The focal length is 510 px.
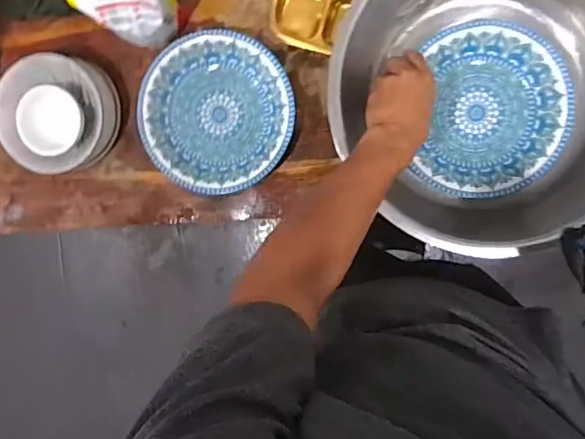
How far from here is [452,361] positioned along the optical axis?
42.0 cm

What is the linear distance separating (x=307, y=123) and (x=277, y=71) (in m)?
0.09

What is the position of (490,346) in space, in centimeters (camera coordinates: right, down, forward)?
(17.4, 11.1, 44.9)

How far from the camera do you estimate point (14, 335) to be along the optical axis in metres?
2.05

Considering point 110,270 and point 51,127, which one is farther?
point 110,270

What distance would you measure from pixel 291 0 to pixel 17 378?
6.431 ft

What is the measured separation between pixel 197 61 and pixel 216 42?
4.0cm

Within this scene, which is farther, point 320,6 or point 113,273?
point 113,273

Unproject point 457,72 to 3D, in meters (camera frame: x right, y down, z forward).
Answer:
(0.226, -0.201, 0.701)

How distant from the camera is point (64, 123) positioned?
2.460 feet

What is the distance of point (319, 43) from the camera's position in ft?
2.41

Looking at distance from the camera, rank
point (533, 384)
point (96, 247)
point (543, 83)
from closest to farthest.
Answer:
point (533, 384), point (543, 83), point (96, 247)

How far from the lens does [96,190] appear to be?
81.0cm

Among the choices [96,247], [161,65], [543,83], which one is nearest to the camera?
[543,83]

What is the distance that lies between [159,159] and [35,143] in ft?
0.62

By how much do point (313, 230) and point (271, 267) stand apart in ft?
0.19

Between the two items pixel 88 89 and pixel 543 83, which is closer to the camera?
pixel 543 83

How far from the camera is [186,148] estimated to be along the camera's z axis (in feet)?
2.53

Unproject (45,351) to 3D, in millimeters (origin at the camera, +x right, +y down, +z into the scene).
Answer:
(-1002, 534, 2076)

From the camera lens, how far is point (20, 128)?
0.76 m

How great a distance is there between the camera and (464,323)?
484mm

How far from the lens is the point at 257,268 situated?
42.1cm

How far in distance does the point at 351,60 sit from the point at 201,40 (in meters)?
0.22
